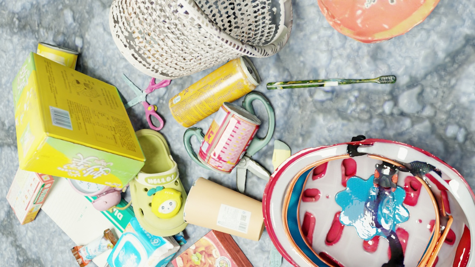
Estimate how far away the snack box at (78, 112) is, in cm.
53.8
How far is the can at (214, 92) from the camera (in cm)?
54.5
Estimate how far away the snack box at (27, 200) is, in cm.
70.3
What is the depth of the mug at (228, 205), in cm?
54.6
